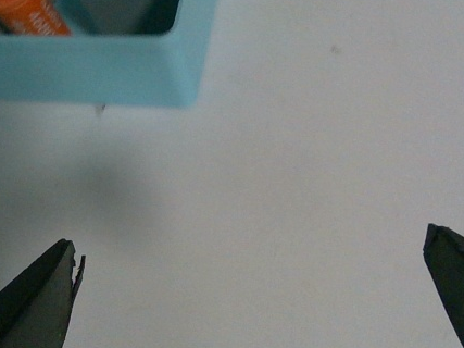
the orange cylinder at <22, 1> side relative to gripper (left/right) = left
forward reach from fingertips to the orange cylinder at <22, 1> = 29.7 cm
